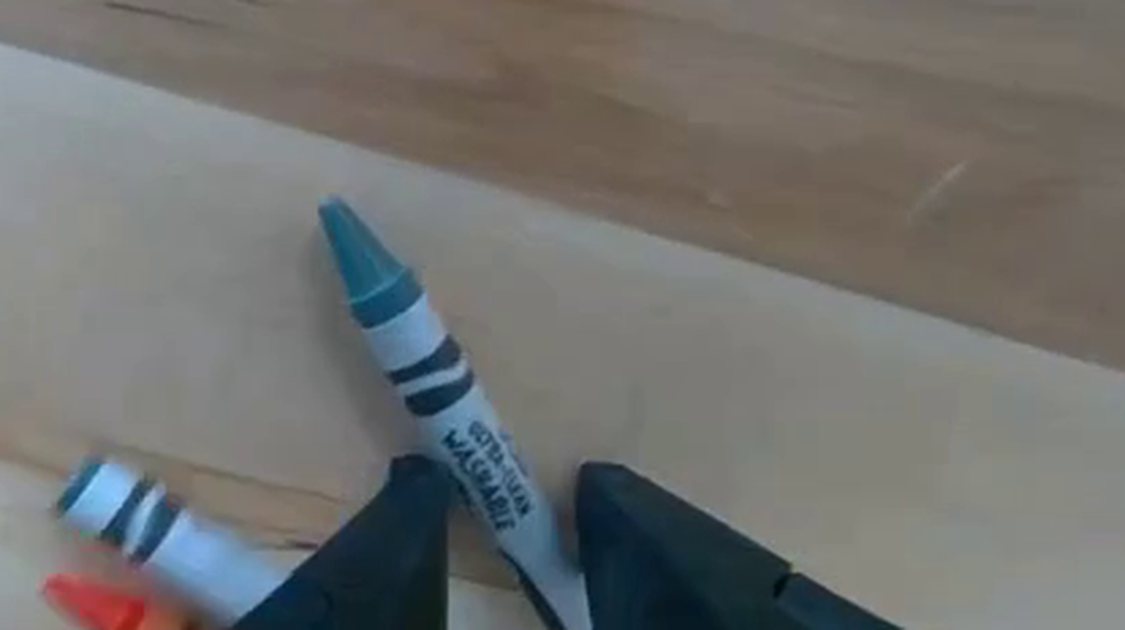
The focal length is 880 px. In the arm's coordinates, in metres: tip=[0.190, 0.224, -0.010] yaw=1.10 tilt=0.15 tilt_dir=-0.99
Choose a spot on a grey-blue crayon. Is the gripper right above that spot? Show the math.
Grey-blue crayon: pixel (422, 373)
Spot straight below the gripper: (529, 493)
Gap right in the picture: about -0.013 m
Gap up in the picture: about 0.020 m
Picture right, in the arm's axes = (cos(yaw), sin(yaw)) = (cos(1.10), sin(1.10)) = (0.454, 0.891)
Picture up, in the arm's axes = (-sin(yaw), cos(yaw)) = (-0.891, 0.454)
Move = gap right * picture right + gap up * picture up = -0.013 * (0.454, 0.891) + 0.020 * (-0.891, 0.454) = (-0.024, -0.003) m
Goal = tip + move = (0.190, 0.224) + (-0.024, -0.003) = (0.166, 0.221) m
Length of the move = sqrt((-0.024)^2 + (-0.003)^2) = 0.024 m
Lined up (within 0.02 m)? 0.024 >= 0.02, so no
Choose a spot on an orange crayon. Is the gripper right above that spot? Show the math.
Orange crayon: pixel (99, 606)
Spot straight below the gripper: (529, 493)
Gap right in the picture: about -0.057 m
Gap up in the picture: about -0.020 m
Picture right, in the arm's axes = (cos(yaw), sin(yaw)) = (cos(1.10), sin(1.10)) = (0.454, 0.891)
Picture up, in the arm's axes = (-sin(yaw), cos(yaw)) = (-0.891, 0.454)
Move = gap right * picture right + gap up * picture up = -0.057 * (0.454, 0.891) + (-0.020) * (-0.891, 0.454) = (-0.008, -0.060) m
Goal = tip + move = (0.190, 0.224) + (-0.008, -0.060) = (0.182, 0.164) m
Length of the move = sqrt((-0.008)^2 + (-0.060)^2) = 0.061 m
Lined up (within 0.02 m)? 0.061 >= 0.02, so no
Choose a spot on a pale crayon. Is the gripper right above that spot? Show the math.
Pale crayon: pixel (134, 509)
Spot straight below the gripper: (529, 493)
Gap right in the picture: about -0.049 m
Gap up in the picture: about -0.003 m
Picture right, in the arm's axes = (cos(yaw), sin(yaw)) = (cos(1.10), sin(1.10)) = (0.454, 0.891)
Picture up, in the arm's axes = (-sin(yaw), cos(yaw)) = (-0.891, 0.454)
Move = gap right * picture right + gap up * picture up = -0.049 * (0.454, 0.891) + (-0.003) * (-0.891, 0.454) = (-0.020, -0.045) m
Goal = tip + move = (0.190, 0.224) + (-0.020, -0.045) = (0.170, 0.179) m
Length of the move = sqrt((-0.020)^2 + (-0.045)^2) = 0.049 m
Lined up (within 0.02 m)? 0.049 >= 0.02, so no
